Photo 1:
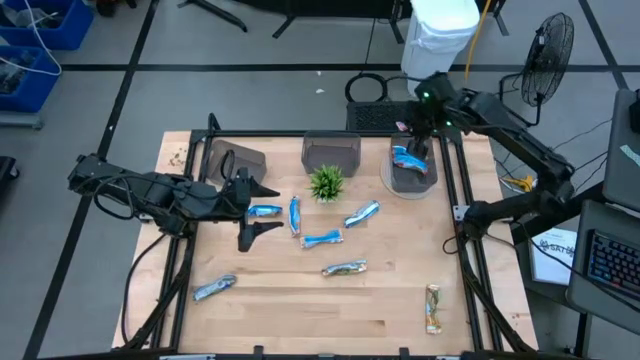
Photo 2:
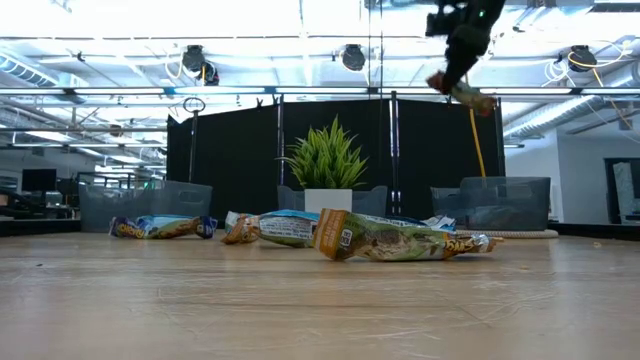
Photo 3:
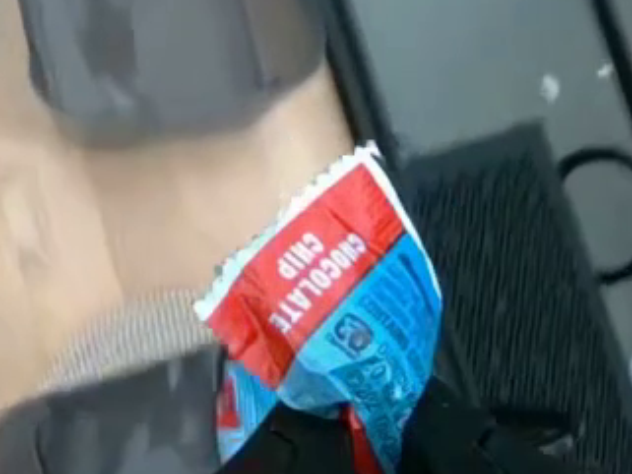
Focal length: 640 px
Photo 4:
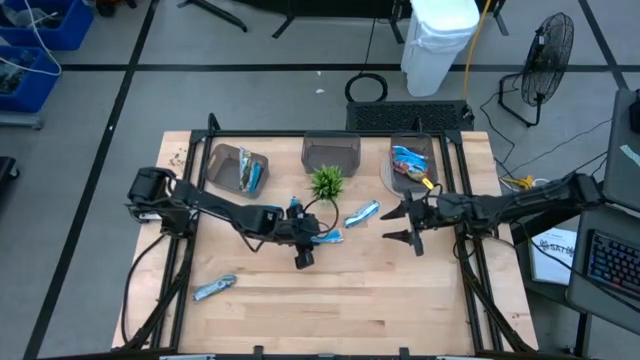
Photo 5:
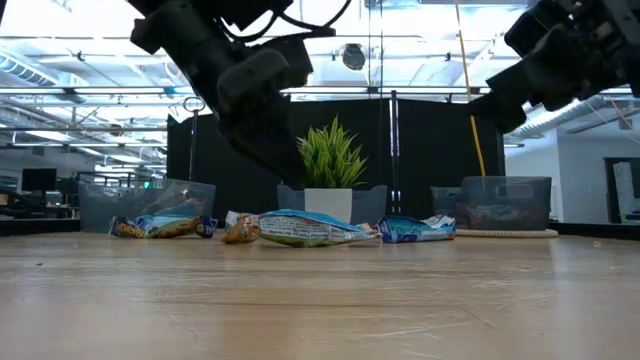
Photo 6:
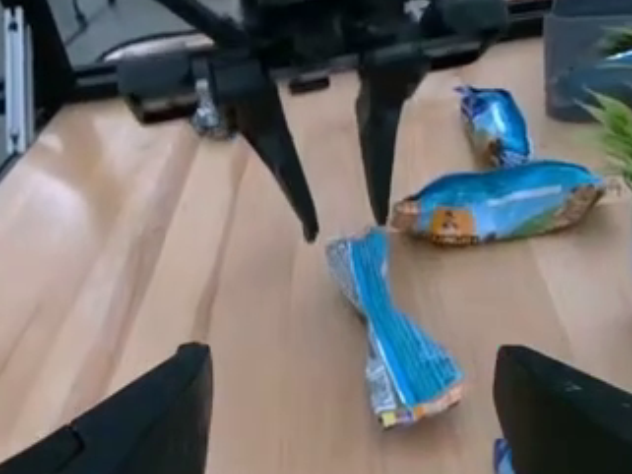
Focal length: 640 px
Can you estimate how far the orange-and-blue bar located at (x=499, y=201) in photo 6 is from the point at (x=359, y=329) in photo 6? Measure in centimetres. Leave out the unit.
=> 11.9
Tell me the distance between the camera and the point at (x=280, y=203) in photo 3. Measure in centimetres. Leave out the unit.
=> 38.5
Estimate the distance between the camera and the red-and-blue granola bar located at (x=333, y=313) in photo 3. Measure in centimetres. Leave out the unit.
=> 8.1
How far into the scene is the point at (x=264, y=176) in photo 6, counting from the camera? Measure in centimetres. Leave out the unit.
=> 49.8
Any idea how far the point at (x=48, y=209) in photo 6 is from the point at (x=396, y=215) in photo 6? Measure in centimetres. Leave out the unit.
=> 29.1
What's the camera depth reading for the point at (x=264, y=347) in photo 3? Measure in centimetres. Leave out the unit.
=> 7.9
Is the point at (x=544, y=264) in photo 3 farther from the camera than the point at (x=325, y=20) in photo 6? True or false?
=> True.
